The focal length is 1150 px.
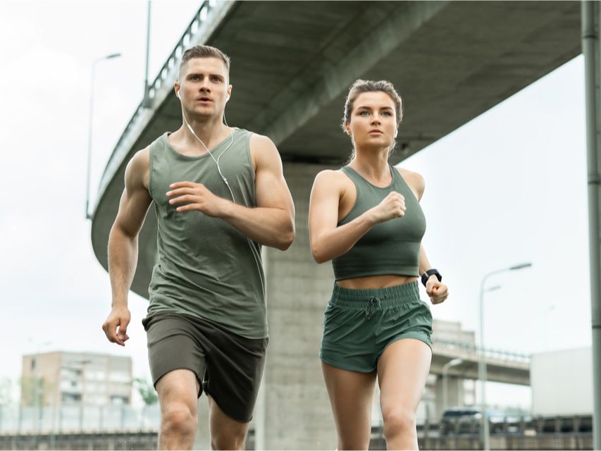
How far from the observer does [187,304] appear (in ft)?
17.0

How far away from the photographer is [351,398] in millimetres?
5400

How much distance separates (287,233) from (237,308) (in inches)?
16.2

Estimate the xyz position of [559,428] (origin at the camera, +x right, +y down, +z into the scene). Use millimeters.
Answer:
(11632, 9113, 51774)

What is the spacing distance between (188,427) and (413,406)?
1.01 m

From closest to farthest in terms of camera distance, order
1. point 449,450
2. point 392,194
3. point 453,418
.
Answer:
point 392,194
point 449,450
point 453,418

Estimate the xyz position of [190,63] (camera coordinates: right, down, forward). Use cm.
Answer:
(-51, -76, 541)

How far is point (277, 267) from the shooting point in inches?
1252

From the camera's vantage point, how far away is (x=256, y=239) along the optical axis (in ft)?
17.1

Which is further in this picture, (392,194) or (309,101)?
(309,101)

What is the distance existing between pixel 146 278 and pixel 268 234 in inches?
1922

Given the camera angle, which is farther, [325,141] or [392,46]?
[325,141]

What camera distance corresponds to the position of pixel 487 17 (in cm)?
1886

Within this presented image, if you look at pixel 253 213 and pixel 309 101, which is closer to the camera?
pixel 253 213

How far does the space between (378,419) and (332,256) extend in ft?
183

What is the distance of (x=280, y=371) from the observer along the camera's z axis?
102 ft

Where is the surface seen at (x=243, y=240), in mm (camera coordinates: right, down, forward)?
(-262, 69, 5288)

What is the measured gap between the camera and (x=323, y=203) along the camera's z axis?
17.7ft

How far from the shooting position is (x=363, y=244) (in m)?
5.41

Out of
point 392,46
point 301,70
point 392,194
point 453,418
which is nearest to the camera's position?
point 392,194

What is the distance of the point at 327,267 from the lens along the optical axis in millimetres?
31885

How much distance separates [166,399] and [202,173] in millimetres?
1068

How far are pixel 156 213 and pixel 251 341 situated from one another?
0.84m
